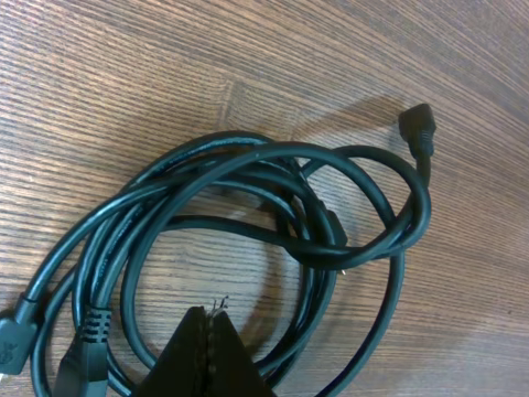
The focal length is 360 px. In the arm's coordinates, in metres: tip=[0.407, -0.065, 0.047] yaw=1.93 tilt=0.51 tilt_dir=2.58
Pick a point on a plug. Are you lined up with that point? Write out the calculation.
Plug: at (417, 122)
Going straight down, the gripper lands at: (150, 258)
Offset right in the image ≈ 0.130 m
Offset up in the image ≈ 0.059 m
Image right, in the arm's axes = (cos(yaw), sin(yaw)) = (cos(1.93), sin(1.93)) = (-0.352, 0.936)
Image up, in the arm's axes = (-sin(yaw), cos(yaw)) = (-0.936, -0.352)
Move = offset right × image right + offset up × image up = 0.130 × (-0.352, 0.936) + 0.059 × (-0.936, -0.352) = (-0.101, 0.101) m
Goal = tip + move = (0.407, -0.065) + (-0.101, 0.101) = (0.306, 0.036) m
Distance to move = √((-0.101)² + 0.101²) = 0.143 m
Lined up (within 0.02 m)? 0.143 ≥ 0.02, so no
